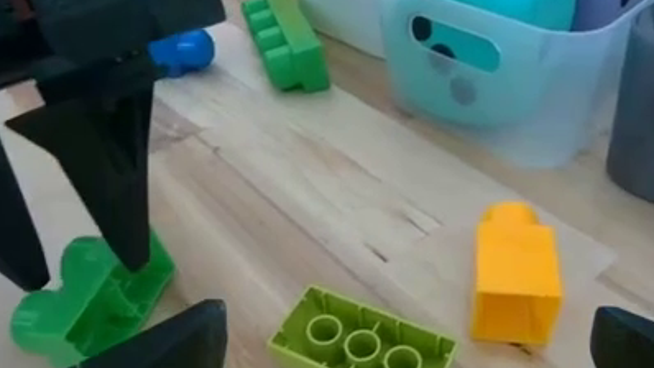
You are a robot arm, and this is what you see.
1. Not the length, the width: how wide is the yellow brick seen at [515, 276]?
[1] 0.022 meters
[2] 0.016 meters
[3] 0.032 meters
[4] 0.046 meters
3
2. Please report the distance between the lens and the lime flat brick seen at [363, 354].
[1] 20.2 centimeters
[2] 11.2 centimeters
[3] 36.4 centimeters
1
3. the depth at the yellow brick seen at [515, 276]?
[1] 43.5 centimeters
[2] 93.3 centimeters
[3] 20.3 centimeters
3
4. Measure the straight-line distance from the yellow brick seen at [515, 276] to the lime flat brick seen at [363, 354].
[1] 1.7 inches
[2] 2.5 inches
2
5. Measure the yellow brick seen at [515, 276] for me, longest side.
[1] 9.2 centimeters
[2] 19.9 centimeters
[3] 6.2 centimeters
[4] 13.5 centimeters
3
